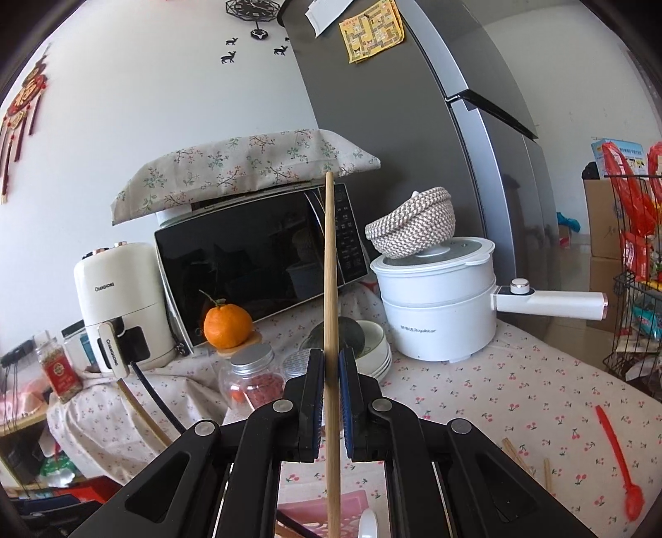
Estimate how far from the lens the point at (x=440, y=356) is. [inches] 15 in
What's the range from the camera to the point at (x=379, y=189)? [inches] 29 in
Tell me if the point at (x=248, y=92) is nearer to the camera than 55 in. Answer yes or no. yes
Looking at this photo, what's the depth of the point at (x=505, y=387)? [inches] 11 in
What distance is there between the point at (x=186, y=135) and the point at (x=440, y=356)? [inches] 38 in
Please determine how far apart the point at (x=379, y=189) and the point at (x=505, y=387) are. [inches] 25 in
